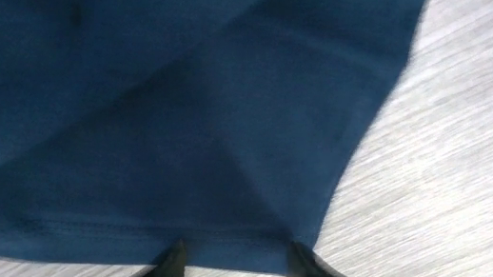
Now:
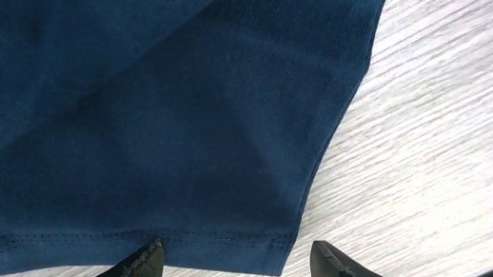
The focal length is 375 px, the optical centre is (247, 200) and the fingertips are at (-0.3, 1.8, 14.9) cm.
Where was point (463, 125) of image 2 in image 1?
out of view
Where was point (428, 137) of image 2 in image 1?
[474, 130]
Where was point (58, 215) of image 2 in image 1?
[85, 203]
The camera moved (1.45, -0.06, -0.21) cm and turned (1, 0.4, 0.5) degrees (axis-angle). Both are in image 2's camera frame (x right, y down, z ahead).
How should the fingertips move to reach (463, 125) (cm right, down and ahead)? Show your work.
In image 1: out of view, so can't triangulate
Depth by eye ≈ 13.7 cm
Right of the camera = (x − centre x) × depth ÷ focal length = (463 − 247) × 13.7 ÷ 375 = 7.9 cm
Down from the camera = (y − centre y) × depth ÷ focal length = (125 − 200) × 13.7 ÷ 375 = -2.7 cm
From the fingertips = (right, down, depth) − fingertips = (7.9, -2.7, 13.7) − (-0.3, 1.8, 14.9) = (8.2, -4.5, -1.2) cm
Between the fingers? no
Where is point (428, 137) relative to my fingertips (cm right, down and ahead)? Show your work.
In image 1: (474, 130)
Lens distortion: small
Corrected for the turn = (474, 130) rotated by (-1, -0.4, -0.5) degrees = (469, 135)
Disparity in x = 469 − 428 = 41 px
Pixels from centre = 469 − 247 = 222 px
Depth = (focal length × move right − pixels from centre × move ahead) ÷ disparity = (375 × 1.45 − 222 × (-0.21)) ÷ 41 = (543.75 − (-46.62)) ÷ 41 = 590.37 ÷ 41 = 14.4 cm
Right of the camera = (x − centre x) × depth ÷ focal length = (428 − 247) × 14.4 ÷ 375 = 7.0 cm
Down from the camera = (y − centre y) × depth ÷ focal length = (137 − 200) × 14.4 ÷ 375 = -2.4 cm
From the fingertips = (right, down, depth) − fingertips = (7.0, -2.4, 14.4) − (-0.3, 1.8, 14.9) = (7.3, -4.2, -0.5) cm
Between the fingers? no
